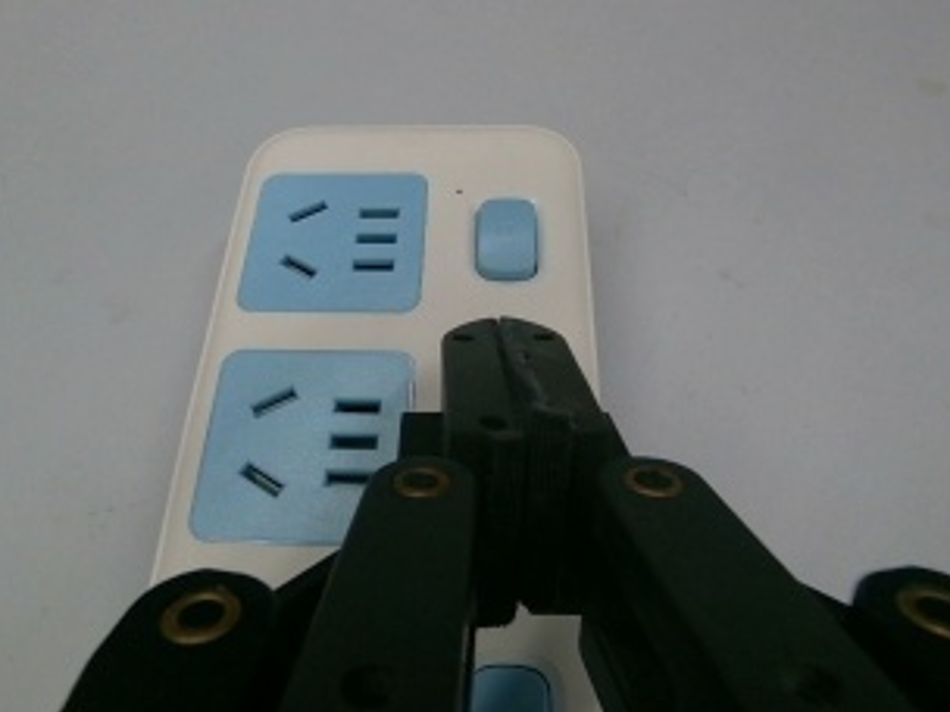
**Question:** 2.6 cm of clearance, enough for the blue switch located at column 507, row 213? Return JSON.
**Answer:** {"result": true}

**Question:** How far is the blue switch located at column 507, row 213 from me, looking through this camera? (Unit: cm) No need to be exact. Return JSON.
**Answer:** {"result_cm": 13}

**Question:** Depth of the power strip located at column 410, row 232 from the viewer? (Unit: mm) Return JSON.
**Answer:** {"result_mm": 133}

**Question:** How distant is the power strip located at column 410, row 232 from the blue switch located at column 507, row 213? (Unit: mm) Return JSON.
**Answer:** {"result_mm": 19}

